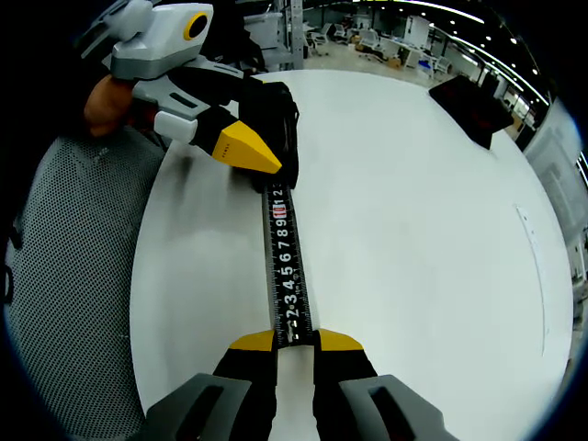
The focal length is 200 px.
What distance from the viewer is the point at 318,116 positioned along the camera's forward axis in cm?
23.6

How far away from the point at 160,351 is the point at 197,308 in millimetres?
59

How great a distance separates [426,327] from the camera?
0.12m

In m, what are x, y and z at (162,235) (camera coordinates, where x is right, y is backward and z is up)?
(-0.133, -0.160, -0.002)

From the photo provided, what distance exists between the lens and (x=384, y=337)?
12.1cm

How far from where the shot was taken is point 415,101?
296mm

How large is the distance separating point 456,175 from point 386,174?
130mm

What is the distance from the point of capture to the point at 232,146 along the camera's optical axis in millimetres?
123

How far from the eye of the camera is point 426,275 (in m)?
0.14

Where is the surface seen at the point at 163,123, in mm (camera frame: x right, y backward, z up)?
(-94, -99, 79)

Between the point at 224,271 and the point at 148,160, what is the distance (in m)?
0.21

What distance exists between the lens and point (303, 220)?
165mm

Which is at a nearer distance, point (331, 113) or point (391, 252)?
point (391, 252)

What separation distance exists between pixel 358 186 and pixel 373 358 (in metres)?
0.15

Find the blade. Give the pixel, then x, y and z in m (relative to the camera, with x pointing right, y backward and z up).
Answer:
(288, 277), at (-0.005, -0.120, -0.027)

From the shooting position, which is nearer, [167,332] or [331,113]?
[167,332]

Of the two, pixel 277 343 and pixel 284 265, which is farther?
pixel 284 265

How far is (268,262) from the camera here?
0.13m
